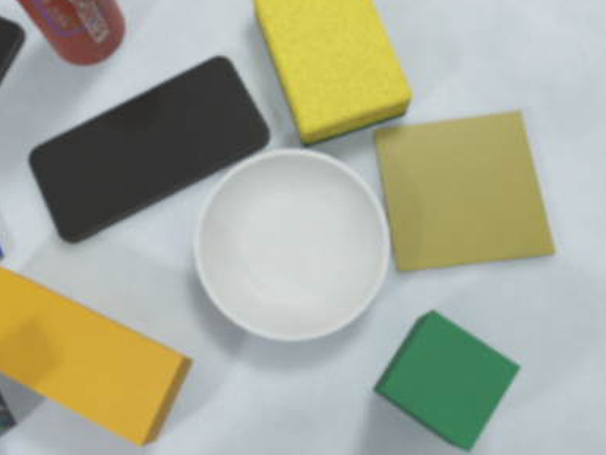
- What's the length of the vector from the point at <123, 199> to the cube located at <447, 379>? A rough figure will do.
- About 212 millimeters
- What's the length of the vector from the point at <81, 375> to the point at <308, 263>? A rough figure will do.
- About 143 millimeters
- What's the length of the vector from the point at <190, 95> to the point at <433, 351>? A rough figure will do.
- About 213 millimeters
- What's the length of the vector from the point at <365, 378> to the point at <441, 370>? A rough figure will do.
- About 59 millimeters
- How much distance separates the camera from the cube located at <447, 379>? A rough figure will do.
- About 338 millimeters
